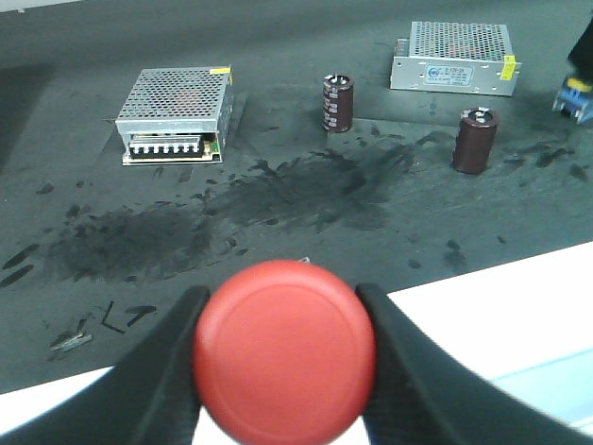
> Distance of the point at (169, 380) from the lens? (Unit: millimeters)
Its depth is about 78 mm.
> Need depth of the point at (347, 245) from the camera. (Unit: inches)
The camera is 14.3 in from the point at (347, 245).
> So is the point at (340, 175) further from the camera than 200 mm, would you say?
yep
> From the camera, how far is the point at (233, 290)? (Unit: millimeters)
Roughly 97 mm.
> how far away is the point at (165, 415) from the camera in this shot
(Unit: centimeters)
It's about 7.4 cm away.
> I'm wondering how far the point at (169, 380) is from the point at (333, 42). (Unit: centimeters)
Best guess: 61.7 cm.
